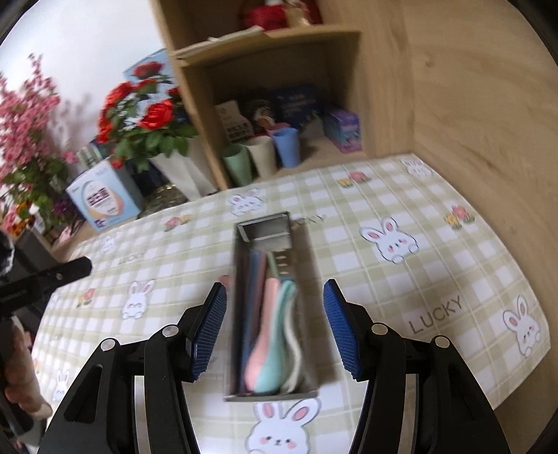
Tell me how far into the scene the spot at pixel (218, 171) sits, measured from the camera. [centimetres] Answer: Relative to the camera, the spot at pixel (218, 171) sits at a depth of 53.3 cm.
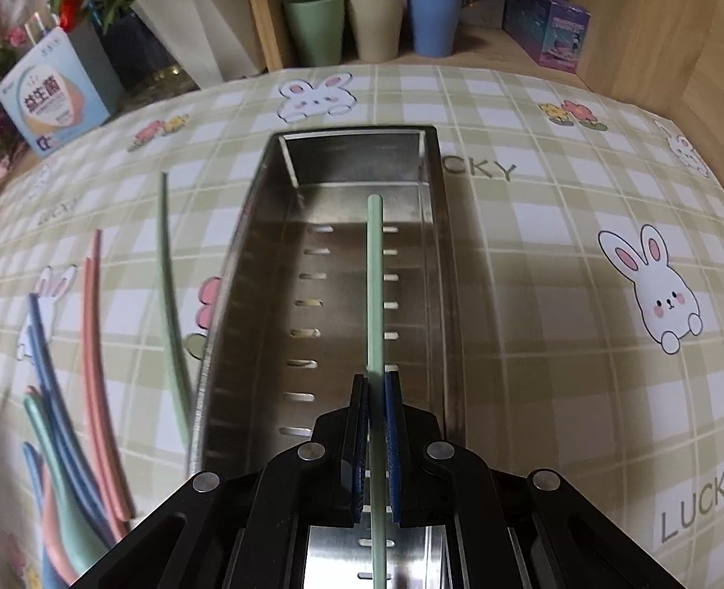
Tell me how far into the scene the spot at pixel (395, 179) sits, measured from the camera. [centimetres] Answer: Relative to the camera, the spot at pixel (395, 179) sits at a depth of 20.4 cm.
